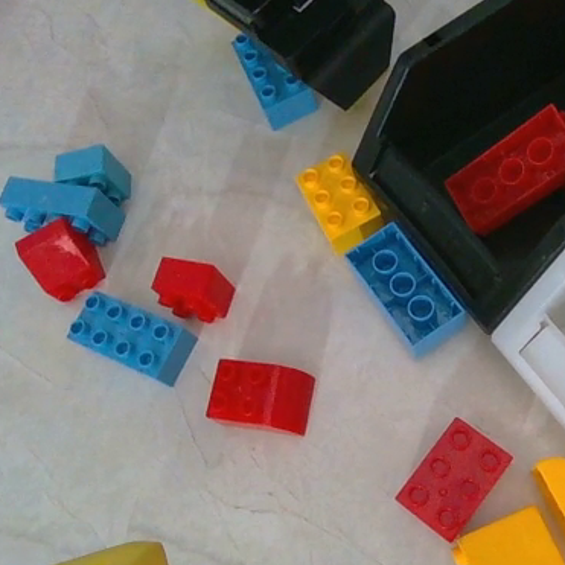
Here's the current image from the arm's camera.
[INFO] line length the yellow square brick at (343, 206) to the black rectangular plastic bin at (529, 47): 5.0 in
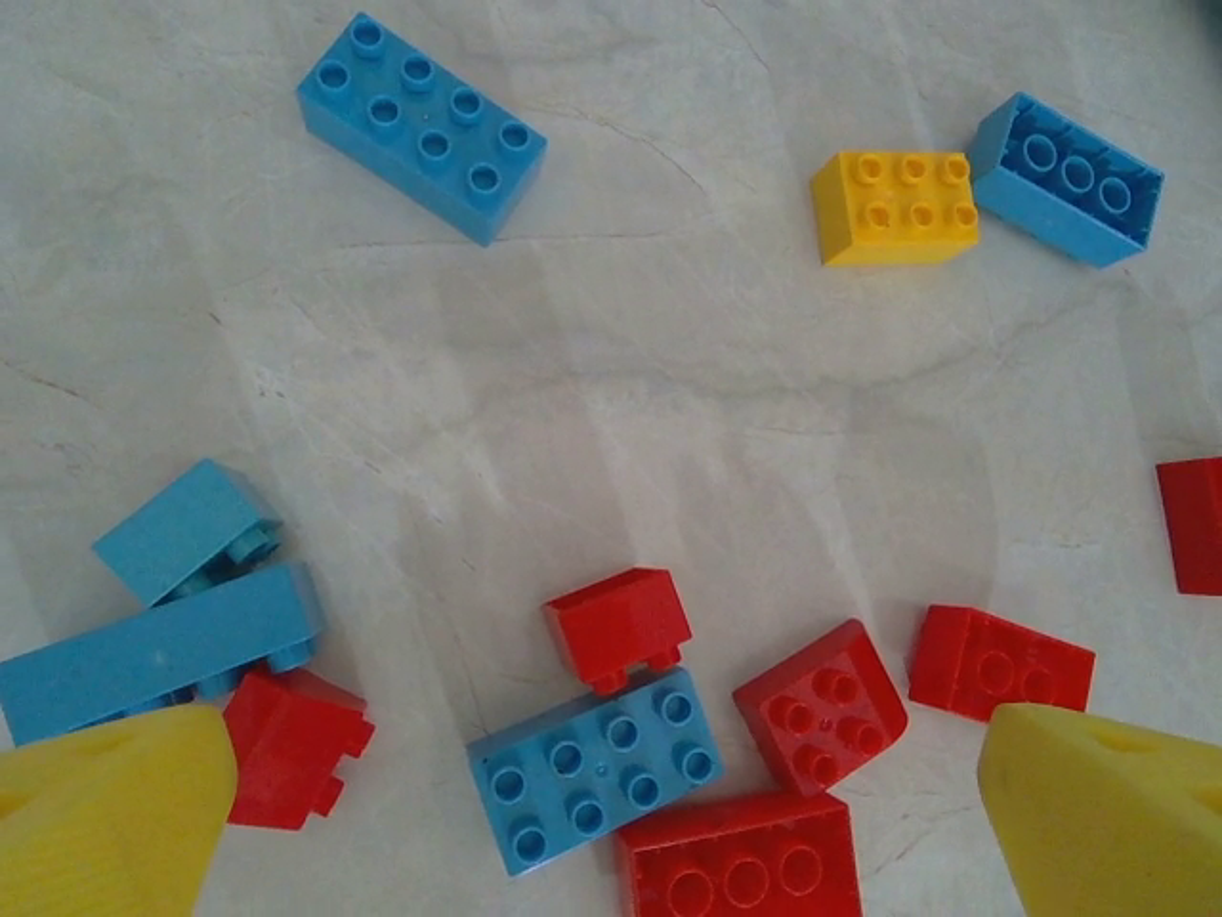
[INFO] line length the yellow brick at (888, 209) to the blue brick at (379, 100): 6.1 in
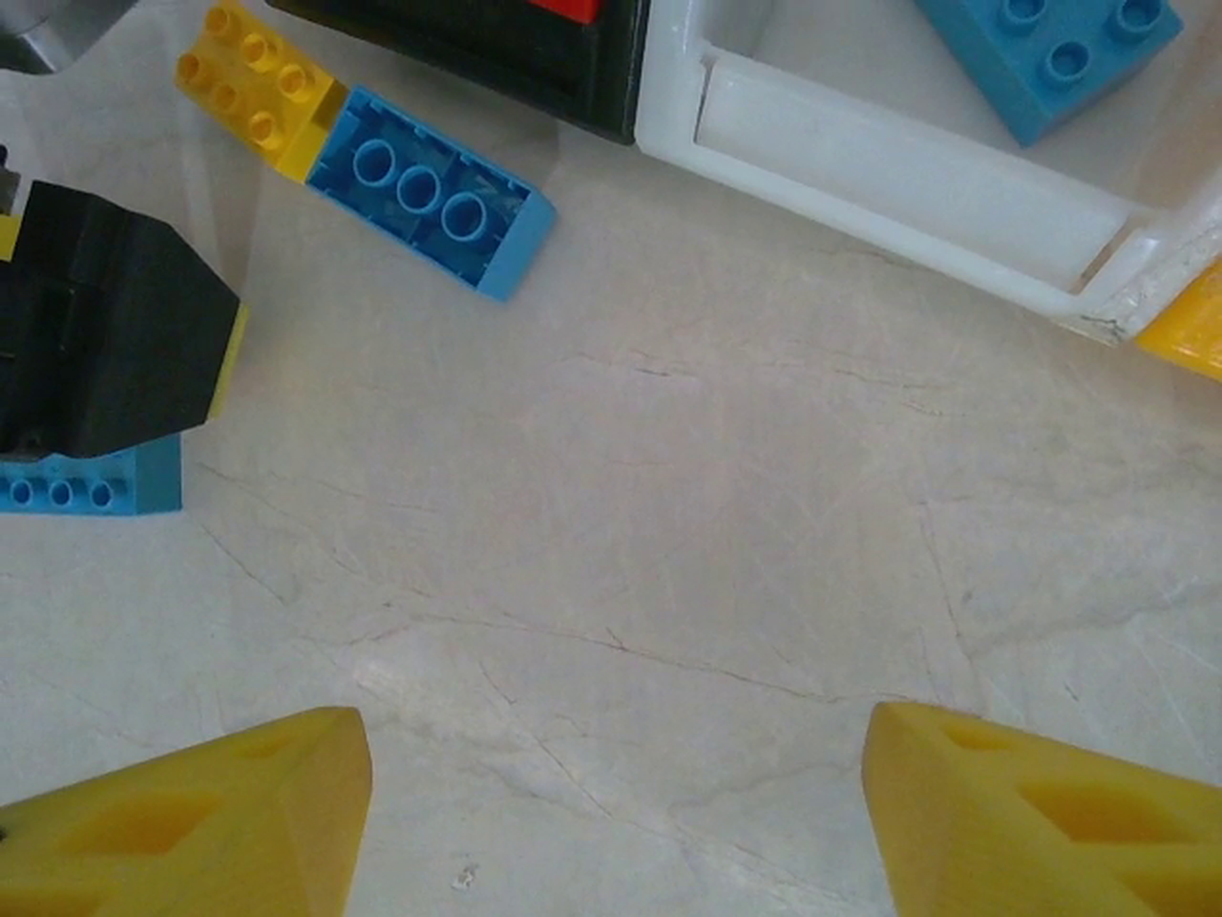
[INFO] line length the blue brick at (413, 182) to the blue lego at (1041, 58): 6.2 in
